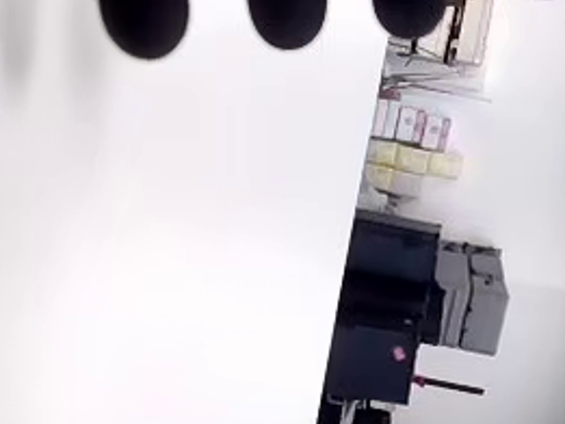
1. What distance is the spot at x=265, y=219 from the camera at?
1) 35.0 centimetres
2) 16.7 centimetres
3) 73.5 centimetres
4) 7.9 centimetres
1
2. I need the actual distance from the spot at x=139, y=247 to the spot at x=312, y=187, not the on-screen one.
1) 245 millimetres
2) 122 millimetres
1
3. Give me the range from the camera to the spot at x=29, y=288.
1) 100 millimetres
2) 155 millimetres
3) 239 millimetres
2
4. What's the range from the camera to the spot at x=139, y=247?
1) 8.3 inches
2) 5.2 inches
1
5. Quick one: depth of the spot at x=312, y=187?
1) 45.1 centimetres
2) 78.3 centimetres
1
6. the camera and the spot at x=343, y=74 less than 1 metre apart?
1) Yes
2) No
1
